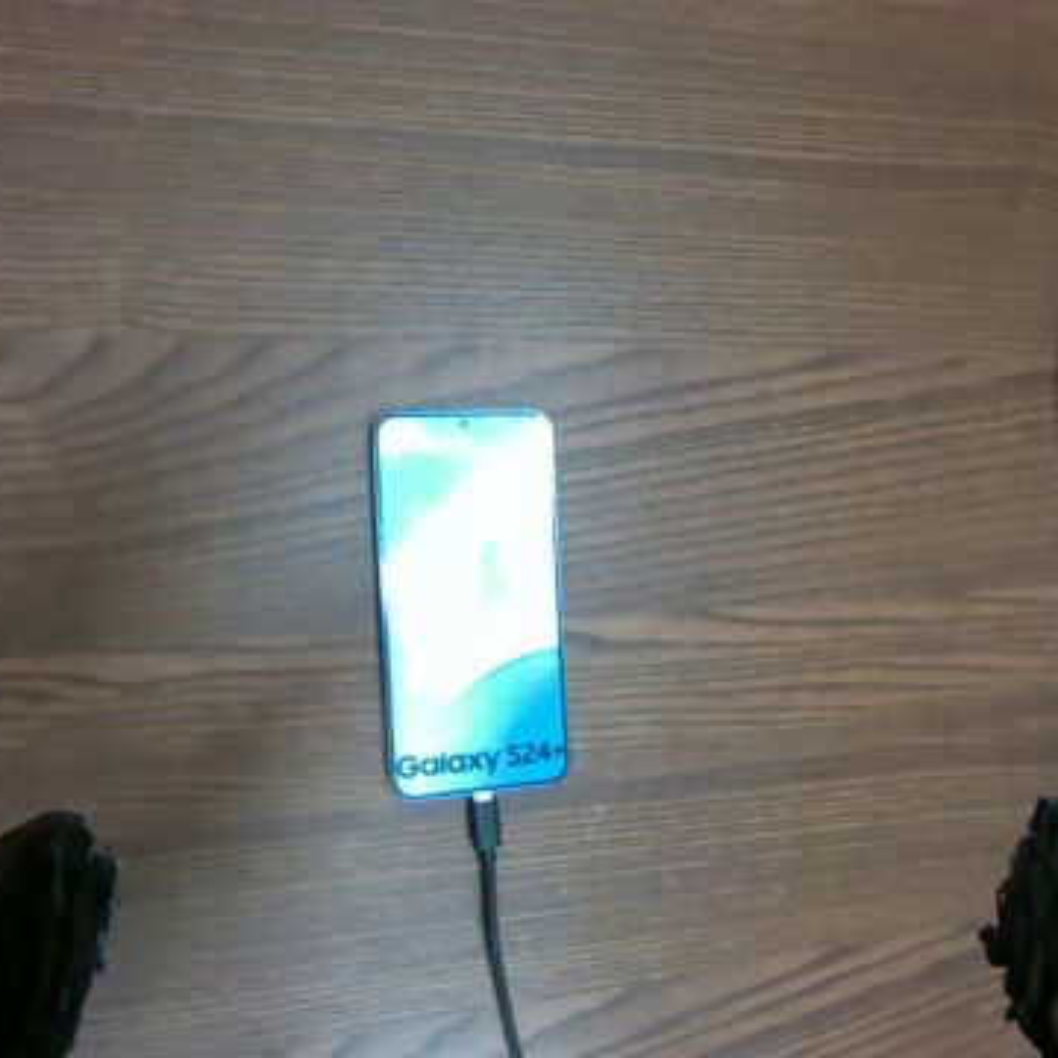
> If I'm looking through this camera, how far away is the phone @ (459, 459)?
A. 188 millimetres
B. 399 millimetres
B
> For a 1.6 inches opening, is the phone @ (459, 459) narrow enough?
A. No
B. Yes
A
